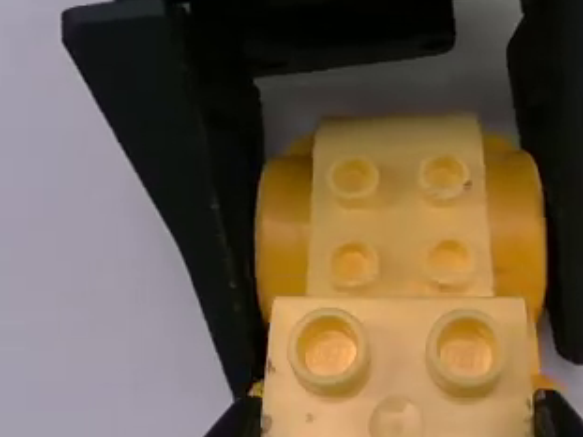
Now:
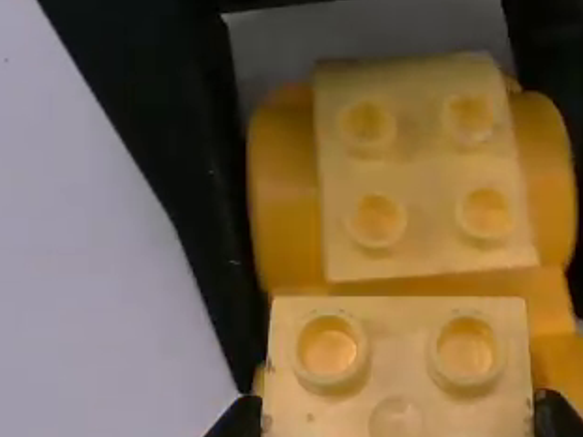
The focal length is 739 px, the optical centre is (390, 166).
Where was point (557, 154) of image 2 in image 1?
moved
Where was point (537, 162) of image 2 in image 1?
moved
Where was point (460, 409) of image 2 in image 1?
moved
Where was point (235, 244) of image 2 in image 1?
moved
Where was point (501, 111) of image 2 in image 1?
moved
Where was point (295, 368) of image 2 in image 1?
moved
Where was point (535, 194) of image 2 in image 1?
moved
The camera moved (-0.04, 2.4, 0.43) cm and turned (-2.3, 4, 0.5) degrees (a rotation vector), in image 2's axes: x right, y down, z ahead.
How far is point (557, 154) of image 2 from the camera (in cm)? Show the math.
Same point in image 1: it moved, so can't triangulate
Depth: about 11.6 cm
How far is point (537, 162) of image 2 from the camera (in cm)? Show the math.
Same point in image 1: it moved, so can't triangulate
Depth: about 11.5 cm
